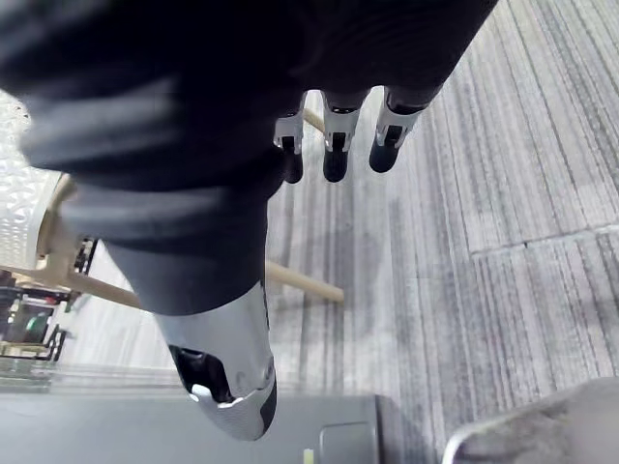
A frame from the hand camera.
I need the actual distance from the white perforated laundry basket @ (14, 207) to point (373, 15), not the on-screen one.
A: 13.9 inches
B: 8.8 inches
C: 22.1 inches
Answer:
A
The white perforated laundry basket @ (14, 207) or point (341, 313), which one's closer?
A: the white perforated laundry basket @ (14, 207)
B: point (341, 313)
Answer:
A
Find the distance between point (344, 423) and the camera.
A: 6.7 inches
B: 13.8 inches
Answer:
B
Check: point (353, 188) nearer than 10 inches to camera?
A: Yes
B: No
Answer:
B
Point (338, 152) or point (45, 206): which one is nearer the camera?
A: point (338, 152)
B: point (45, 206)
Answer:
A
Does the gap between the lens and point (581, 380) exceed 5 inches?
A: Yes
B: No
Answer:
A
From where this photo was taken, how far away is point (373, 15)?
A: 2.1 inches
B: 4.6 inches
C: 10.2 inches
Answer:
A
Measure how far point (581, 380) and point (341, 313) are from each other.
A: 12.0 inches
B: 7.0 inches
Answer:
A
